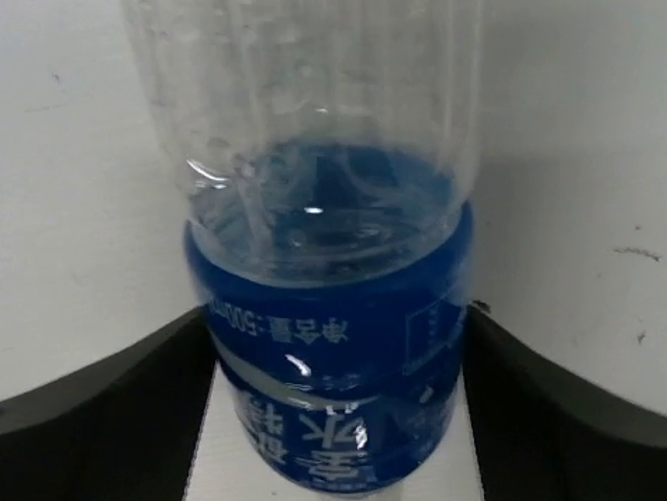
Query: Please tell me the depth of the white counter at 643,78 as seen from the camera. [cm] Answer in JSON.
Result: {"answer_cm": 13.4}
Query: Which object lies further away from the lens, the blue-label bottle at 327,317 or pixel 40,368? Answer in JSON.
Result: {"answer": "pixel 40,368"}
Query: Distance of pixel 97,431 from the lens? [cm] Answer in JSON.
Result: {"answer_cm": 8.2}
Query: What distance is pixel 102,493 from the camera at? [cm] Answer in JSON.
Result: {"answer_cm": 8.3}
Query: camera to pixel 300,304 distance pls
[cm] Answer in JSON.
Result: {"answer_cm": 10.3}
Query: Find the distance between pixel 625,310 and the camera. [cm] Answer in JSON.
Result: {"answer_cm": 17.6}
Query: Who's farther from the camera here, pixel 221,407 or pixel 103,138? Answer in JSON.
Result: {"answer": "pixel 221,407"}
